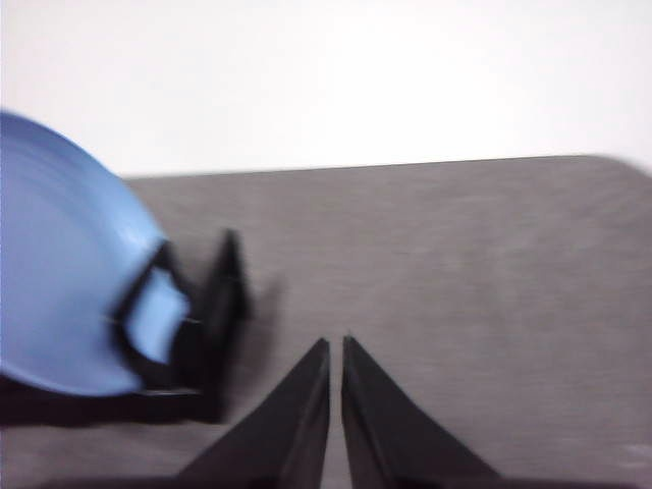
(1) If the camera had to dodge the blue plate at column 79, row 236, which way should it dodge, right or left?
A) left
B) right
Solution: B) right
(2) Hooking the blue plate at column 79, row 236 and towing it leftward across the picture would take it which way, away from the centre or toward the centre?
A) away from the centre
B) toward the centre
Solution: A) away from the centre
